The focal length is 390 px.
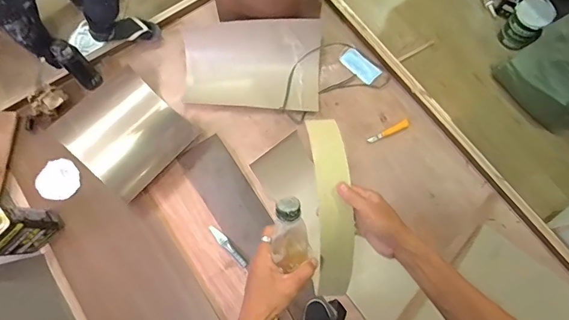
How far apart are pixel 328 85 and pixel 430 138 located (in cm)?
49.2

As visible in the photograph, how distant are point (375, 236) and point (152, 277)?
1119 millimetres

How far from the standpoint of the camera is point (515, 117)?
199.1cm

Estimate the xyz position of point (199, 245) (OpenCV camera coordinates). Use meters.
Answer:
(-0.325, 0.327, 1.492)

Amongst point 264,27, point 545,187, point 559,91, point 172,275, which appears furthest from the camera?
point 545,187

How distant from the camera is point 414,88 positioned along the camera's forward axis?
5.399 ft

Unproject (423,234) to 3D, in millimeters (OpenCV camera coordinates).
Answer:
(554, 297, 1549)

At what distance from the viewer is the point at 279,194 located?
1.42 meters

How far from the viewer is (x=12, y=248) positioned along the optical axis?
1441 mm

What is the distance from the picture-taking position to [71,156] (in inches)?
61.60

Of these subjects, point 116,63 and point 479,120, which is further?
point 479,120

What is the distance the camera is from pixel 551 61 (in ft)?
5.47

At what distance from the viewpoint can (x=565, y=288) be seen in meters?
1.41

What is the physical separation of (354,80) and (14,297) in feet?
5.13

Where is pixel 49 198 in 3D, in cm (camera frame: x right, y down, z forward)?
(-92.5, 15.0, 152.8)

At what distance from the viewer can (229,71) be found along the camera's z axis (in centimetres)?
166.5

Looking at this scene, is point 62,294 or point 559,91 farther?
point 559,91

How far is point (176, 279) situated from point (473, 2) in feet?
6.68

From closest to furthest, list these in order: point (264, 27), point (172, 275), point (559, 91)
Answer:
1. point (172, 275)
2. point (264, 27)
3. point (559, 91)

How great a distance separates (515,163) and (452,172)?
68.2cm

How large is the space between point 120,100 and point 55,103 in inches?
9.53

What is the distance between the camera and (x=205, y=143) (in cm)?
162.1
